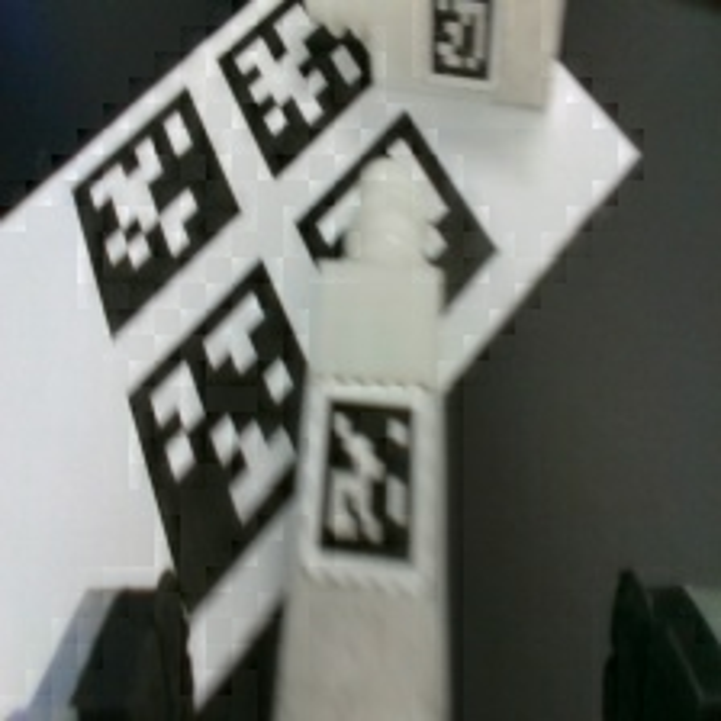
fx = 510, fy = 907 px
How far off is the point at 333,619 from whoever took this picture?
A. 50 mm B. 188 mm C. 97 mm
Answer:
C
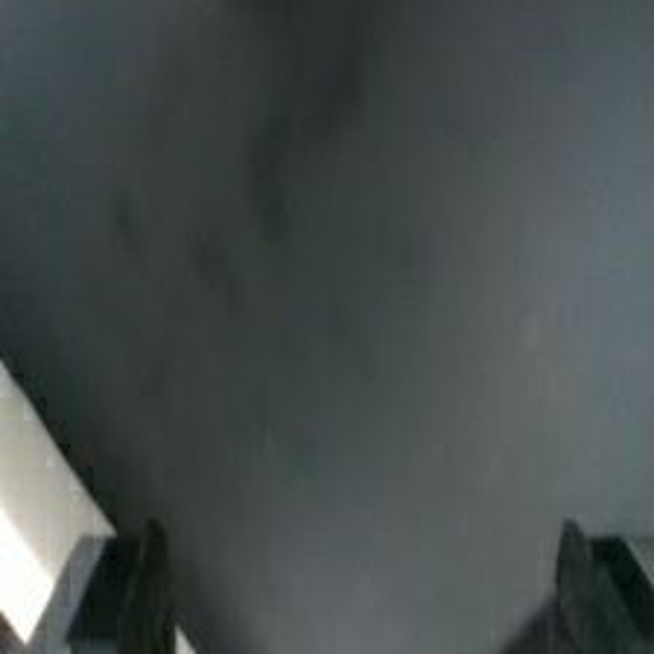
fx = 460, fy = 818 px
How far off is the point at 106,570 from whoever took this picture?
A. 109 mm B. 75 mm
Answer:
B
